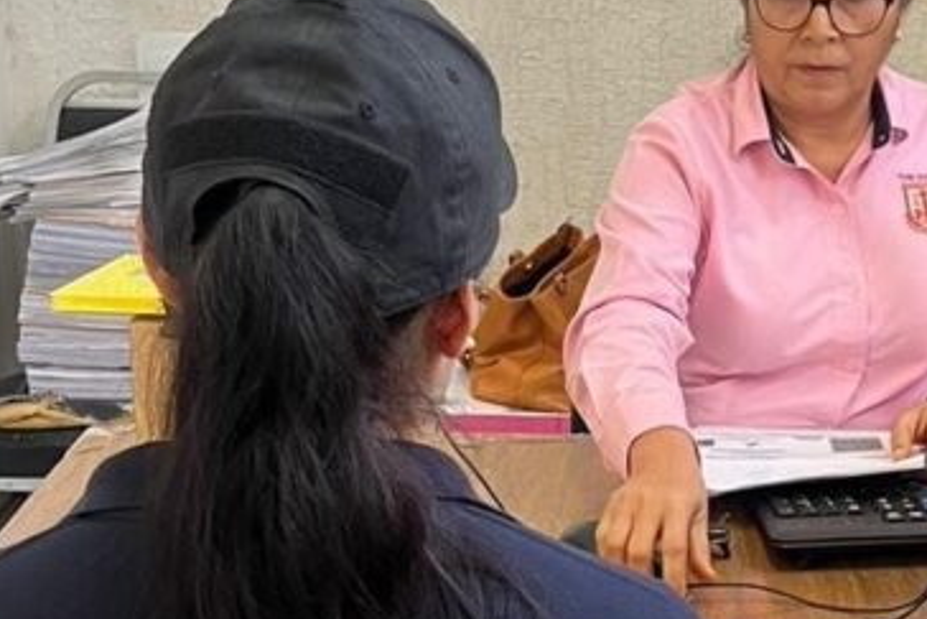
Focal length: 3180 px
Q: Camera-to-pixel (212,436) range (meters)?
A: 1.74 m
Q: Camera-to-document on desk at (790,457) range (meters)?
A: 2.76 m
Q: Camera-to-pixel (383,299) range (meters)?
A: 1.78 m
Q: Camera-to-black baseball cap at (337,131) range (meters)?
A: 1.77 m
